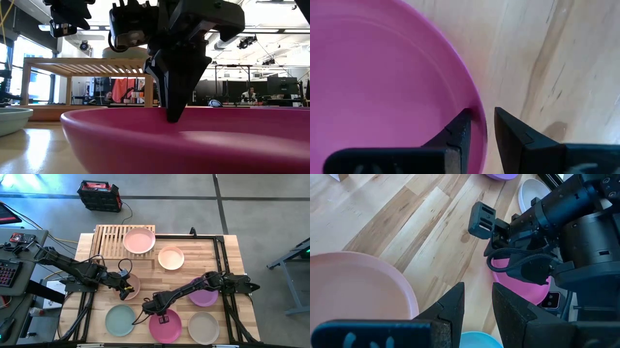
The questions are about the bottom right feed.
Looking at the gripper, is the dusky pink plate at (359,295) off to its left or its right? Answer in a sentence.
The dusky pink plate at (359,295) is positioned to the gripper's left.
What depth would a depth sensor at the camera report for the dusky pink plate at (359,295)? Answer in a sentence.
The camera depth at the dusky pink plate at (359,295) is 22.2cm.
